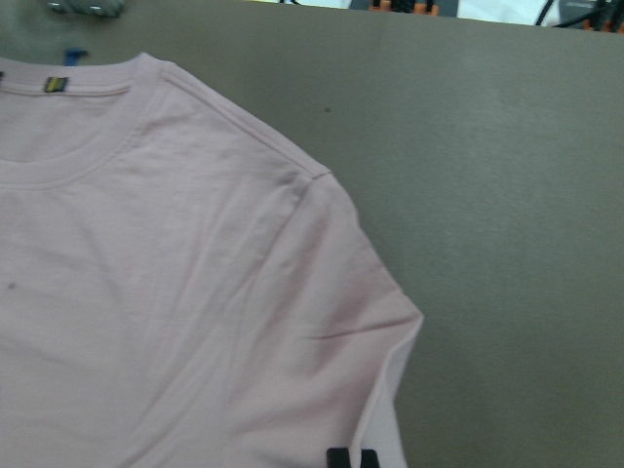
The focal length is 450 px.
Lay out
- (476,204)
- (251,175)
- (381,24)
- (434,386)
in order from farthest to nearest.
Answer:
(381,24) → (251,175) → (476,204) → (434,386)

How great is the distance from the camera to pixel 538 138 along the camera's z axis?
25.9 centimetres

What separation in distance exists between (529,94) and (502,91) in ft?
0.051

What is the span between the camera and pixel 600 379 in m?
0.218

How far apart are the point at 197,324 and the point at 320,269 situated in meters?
0.074

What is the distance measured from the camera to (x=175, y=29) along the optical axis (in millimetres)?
314

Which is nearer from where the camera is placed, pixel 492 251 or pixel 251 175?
pixel 492 251

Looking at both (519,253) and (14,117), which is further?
(14,117)

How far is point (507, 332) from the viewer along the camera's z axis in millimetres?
229

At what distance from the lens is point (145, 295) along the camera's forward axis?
0.844 feet

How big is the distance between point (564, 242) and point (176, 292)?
8.41 inches

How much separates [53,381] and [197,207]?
0.124 meters

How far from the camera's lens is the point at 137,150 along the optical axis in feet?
0.944

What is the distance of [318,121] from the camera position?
11.02 inches

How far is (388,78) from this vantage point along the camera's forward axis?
0.929 feet

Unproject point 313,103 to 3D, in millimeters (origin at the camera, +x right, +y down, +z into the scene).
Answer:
(0, -81, 284)

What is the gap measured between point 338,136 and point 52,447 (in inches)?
9.16

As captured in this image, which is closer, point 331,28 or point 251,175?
point 251,175

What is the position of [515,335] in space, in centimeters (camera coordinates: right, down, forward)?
(10.2, 5.2, 22.8)

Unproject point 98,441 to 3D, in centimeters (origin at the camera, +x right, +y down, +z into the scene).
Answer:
(-11.2, 10.9, 23.4)

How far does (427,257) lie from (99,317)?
0.187 meters

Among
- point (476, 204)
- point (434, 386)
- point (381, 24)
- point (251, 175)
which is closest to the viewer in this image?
point (434, 386)

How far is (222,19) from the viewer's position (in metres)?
0.312
